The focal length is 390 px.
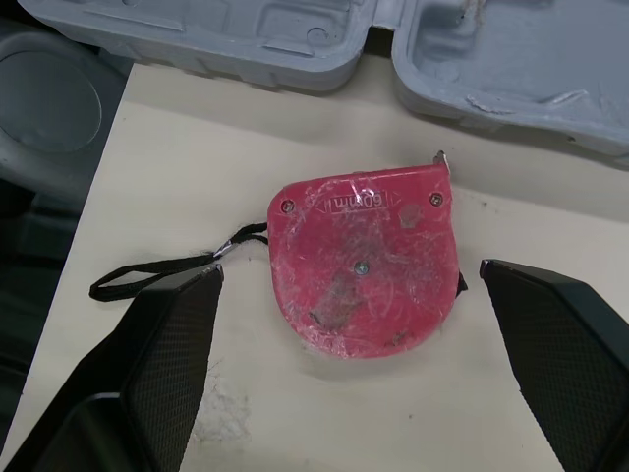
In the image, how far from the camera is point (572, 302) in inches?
2.74

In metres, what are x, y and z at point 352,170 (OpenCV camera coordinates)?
(0.013, -0.023, 0.136)

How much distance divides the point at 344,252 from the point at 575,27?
109 millimetres

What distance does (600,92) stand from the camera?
0.12 metres

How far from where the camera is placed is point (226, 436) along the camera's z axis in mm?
129

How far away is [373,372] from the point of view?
128mm

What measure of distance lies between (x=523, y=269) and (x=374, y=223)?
4.4 centimetres

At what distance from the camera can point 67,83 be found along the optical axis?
22.2 centimetres

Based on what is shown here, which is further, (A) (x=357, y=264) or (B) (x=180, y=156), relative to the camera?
(B) (x=180, y=156)

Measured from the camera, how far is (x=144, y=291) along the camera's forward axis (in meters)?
0.07

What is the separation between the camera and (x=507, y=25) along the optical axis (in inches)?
5.10

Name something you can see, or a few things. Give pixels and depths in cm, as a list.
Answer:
- red tape measure [363, 261]: 11.8 cm

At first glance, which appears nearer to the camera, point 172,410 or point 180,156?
point 172,410

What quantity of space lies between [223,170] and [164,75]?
0.04m

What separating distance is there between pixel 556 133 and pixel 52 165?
0.25 meters

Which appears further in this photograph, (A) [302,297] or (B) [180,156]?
(B) [180,156]

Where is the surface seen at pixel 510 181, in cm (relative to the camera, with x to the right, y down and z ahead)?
(6.7, -1.9, 13.1)

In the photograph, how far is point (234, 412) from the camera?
0.13m
